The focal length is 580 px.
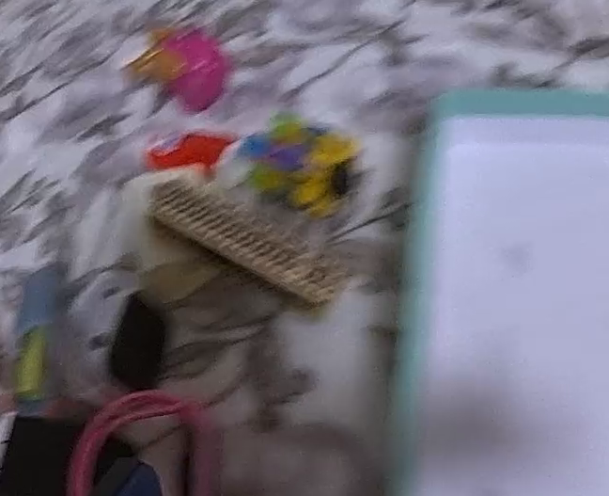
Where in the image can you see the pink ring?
[179,449]

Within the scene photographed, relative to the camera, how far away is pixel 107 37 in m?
0.407

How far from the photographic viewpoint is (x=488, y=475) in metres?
0.171

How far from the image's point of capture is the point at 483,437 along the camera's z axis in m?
0.178

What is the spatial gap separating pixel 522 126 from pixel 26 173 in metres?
0.290

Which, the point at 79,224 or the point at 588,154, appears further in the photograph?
the point at 79,224

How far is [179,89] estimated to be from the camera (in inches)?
11.82

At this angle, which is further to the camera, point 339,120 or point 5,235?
point 5,235

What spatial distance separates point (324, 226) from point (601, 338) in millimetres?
122

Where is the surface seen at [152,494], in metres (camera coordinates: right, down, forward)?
(-0.030, 0.045, 0.100)

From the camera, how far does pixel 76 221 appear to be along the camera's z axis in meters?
0.296

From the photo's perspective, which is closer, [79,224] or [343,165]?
[343,165]

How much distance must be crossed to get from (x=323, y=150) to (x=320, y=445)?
4.52 inches

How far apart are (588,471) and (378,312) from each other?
3.83 inches

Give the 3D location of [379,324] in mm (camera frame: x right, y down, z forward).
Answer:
(28, 29, 215)

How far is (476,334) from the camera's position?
199 millimetres

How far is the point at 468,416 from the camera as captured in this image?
0.602 feet

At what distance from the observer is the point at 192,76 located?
296 mm
